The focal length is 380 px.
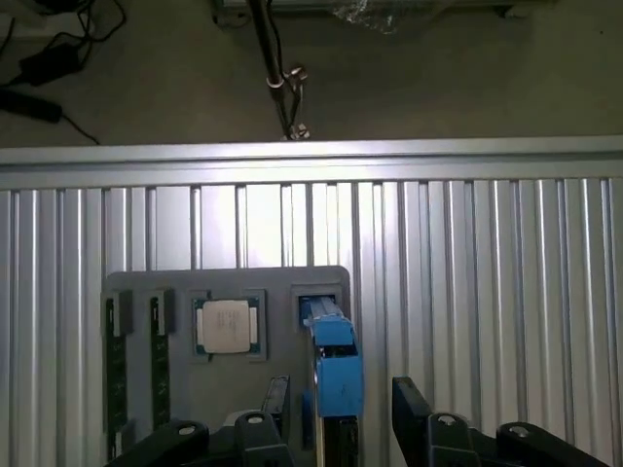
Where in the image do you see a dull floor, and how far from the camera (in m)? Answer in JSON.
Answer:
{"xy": [438, 78], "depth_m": 1.187}

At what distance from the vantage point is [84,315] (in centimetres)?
32.8

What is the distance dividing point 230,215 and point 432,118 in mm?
1016

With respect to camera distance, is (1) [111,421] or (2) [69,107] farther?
(2) [69,107]

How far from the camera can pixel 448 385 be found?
326 millimetres

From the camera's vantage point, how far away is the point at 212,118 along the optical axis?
117.5 centimetres

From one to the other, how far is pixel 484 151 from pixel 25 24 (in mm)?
1455

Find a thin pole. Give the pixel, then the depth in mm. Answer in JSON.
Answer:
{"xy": [276, 69], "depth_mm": 477}

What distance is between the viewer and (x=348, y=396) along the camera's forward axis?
0.548 feet

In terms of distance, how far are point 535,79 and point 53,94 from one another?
1515 mm

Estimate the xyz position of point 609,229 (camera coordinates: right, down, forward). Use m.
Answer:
(0.264, -0.008, 0.335)

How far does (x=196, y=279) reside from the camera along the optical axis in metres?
0.321

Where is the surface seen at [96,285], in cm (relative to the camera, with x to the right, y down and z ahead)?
(-18.5, 4.1, 32.9)

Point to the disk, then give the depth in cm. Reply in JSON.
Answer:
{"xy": [336, 366], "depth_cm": 16.8}

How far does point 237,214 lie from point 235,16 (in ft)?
3.553

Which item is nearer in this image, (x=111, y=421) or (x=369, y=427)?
(x=111, y=421)

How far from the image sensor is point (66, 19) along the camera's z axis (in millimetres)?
1149

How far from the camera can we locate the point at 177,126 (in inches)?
46.20

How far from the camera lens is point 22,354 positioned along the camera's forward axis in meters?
0.326

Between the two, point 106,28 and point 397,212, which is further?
point 106,28
